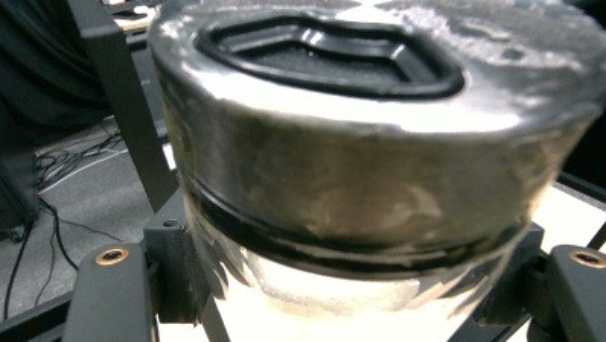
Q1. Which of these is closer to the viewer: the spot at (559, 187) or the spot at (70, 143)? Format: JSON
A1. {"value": "spot at (559, 187)"}

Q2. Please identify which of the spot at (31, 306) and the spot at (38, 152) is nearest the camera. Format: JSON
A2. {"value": "spot at (31, 306)"}

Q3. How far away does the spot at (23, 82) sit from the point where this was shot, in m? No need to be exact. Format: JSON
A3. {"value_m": 1.7}

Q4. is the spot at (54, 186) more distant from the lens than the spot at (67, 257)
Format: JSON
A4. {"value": true}

